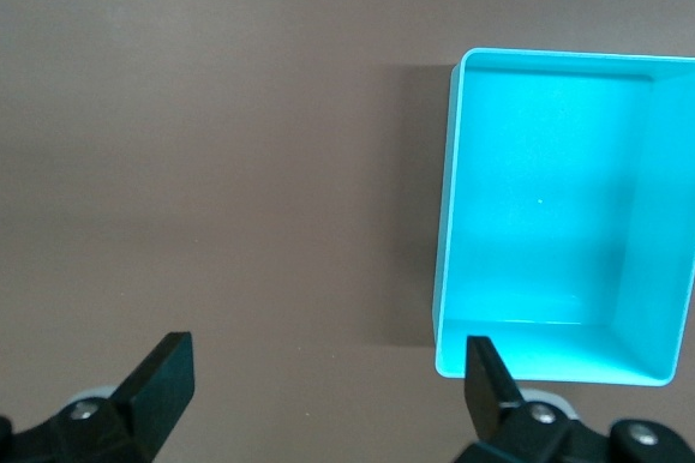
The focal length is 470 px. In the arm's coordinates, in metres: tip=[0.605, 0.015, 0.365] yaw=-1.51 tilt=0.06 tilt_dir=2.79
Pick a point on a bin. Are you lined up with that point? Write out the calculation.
Bin: at (448, 224)
Where the gripper would land: (358, 175)
Error right in the image ≈ 0.083 m
Error up in the image ≈ -0.030 m
Image right, in the arm's axes = (cos(yaw), sin(yaw)) = (cos(-1.51), sin(-1.51)) = (0.061, -0.998)
Image up, in the arm's axes = (-sin(yaw), cos(yaw)) = (0.998, 0.061)
Move = error right · image right + error up · image up = 0.083 · (0.061, -0.998) + (-0.030) · (0.998, 0.061) = (-0.025, -0.085) m
Goal = tip + move = (0.605, 0.015) + (-0.025, -0.085) = (0.580, -0.070) m
Length of the move = √((-0.025)² + (-0.085)²) = 0.089 m
Lined up (within 0.02 m)? 0.089 ≥ 0.02, so no
